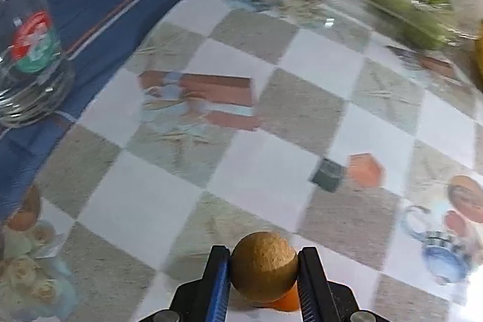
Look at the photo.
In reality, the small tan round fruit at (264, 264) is 1.0 inches wide.
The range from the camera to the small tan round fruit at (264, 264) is 4.3 inches.
